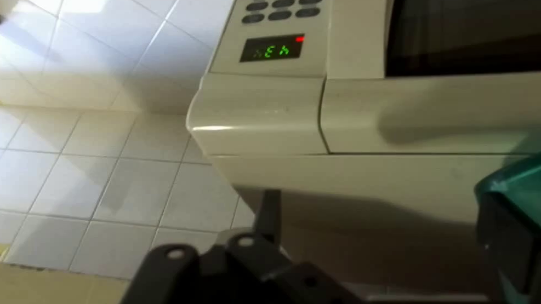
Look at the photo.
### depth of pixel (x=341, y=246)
Approx. 13.7 in.

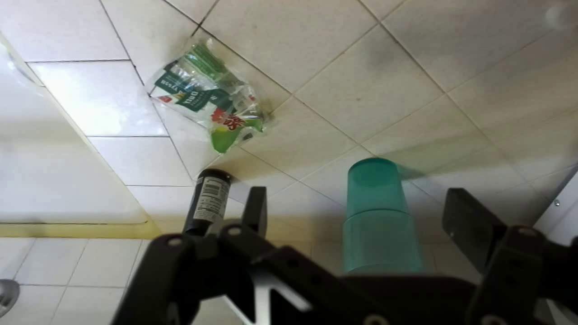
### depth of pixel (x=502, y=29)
Approx. 10.6 in.

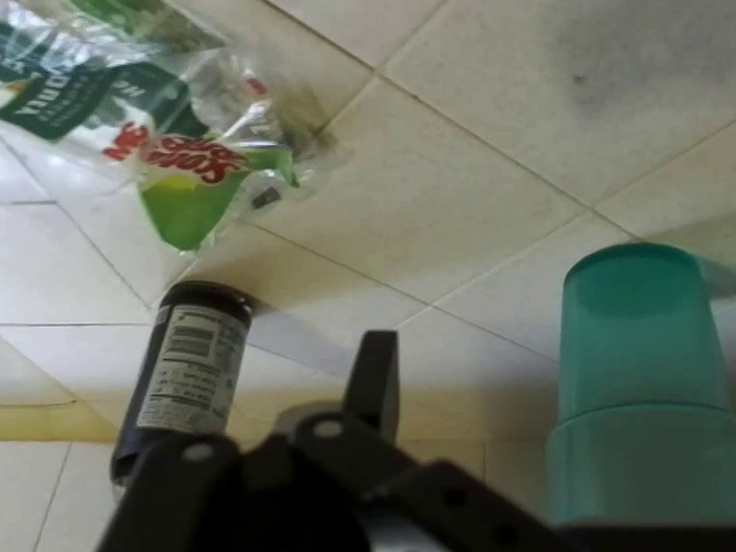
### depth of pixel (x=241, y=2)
Approx. 9.0 in.

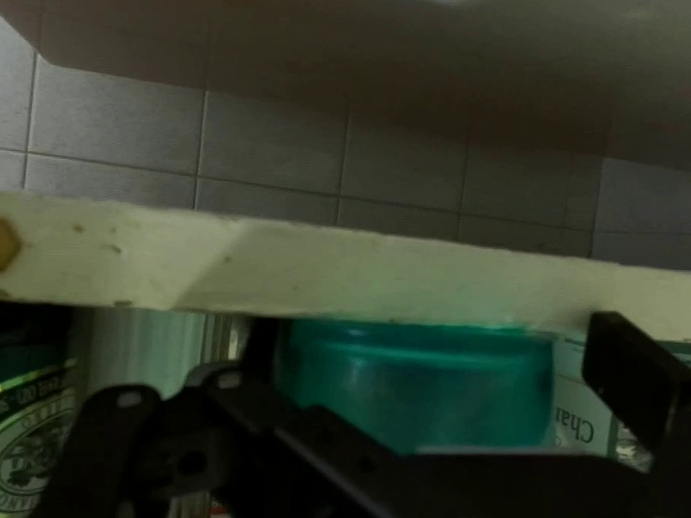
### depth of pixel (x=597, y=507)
Approx. 3.3 in.

